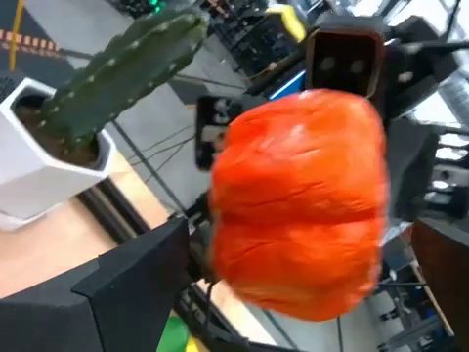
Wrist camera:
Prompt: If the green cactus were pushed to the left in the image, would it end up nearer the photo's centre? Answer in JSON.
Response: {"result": "no"}

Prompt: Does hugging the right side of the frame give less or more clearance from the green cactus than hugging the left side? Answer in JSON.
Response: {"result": "more"}

